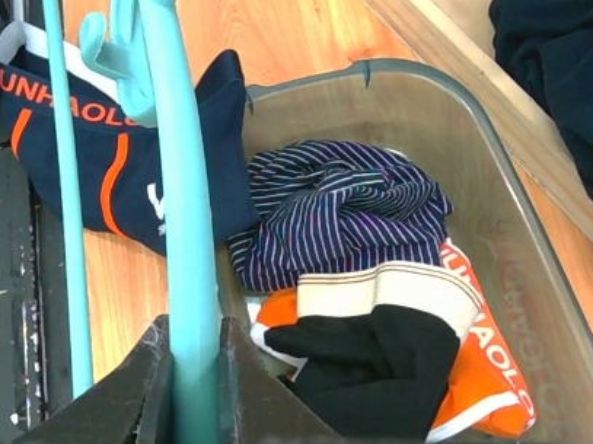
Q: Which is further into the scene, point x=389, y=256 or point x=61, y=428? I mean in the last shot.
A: point x=389, y=256
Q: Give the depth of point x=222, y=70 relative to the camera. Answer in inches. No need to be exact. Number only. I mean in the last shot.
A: 19
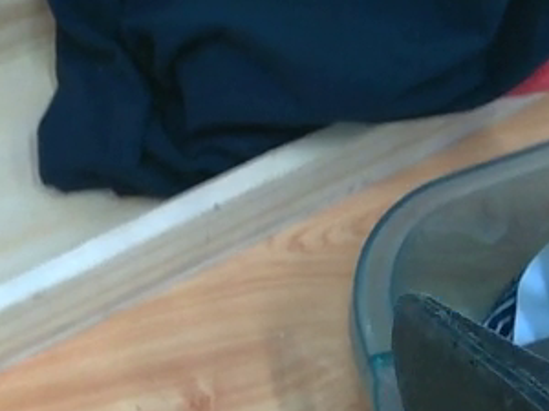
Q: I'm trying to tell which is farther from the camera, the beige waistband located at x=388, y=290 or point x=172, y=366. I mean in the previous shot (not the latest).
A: beige waistband located at x=388, y=290
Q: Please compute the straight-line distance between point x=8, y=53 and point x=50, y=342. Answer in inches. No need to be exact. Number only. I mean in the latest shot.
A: 9
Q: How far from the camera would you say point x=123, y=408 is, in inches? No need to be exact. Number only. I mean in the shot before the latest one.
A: 3
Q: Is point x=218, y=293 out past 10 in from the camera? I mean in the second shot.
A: yes
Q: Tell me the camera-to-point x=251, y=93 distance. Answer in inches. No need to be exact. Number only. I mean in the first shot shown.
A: 20
